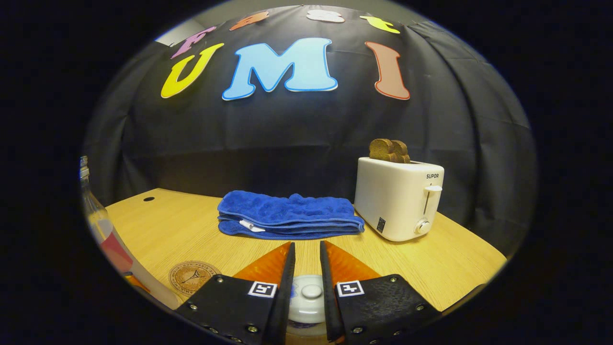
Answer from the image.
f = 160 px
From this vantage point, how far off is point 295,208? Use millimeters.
approx. 347 millimeters

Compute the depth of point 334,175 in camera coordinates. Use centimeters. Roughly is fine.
approx. 44 centimeters

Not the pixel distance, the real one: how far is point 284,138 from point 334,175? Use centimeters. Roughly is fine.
approx. 19 centimeters

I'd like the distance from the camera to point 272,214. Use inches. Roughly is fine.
approx. 12 inches

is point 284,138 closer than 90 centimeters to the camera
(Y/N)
Y

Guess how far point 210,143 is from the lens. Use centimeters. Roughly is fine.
approx. 41 centimeters

